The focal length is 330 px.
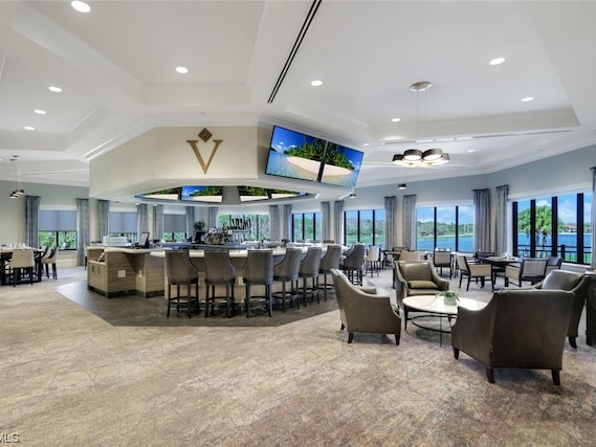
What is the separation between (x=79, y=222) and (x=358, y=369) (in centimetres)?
1326

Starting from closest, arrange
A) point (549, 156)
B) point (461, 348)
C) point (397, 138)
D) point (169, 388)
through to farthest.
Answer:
point (169, 388) → point (461, 348) → point (397, 138) → point (549, 156)

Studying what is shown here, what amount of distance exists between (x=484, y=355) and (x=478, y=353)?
99mm

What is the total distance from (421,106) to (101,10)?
16.7 ft

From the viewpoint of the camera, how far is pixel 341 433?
248 centimetres

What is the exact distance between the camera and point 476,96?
18.7 ft

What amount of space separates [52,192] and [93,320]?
9598mm

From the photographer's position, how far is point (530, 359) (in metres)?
3.32

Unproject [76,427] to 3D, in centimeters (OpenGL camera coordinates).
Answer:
(-170, -157, -248)

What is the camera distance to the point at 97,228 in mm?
13323

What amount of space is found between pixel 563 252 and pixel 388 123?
232 inches

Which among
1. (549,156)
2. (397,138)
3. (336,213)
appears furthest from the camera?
(336,213)

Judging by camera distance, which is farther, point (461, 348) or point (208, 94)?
point (208, 94)

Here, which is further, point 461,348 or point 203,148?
point 203,148

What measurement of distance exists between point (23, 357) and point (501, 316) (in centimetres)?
526

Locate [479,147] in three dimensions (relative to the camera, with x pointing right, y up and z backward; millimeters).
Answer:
(4961, 2100, -9312)

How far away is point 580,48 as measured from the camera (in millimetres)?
3653

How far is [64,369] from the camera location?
11.4ft

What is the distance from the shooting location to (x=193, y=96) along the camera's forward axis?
5055mm

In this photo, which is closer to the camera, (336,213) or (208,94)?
(208,94)

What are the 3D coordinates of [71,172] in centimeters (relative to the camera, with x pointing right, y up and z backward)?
(-731, 166, -1041)

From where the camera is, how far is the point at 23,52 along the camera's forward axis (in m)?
3.56

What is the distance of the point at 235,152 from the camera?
5741mm
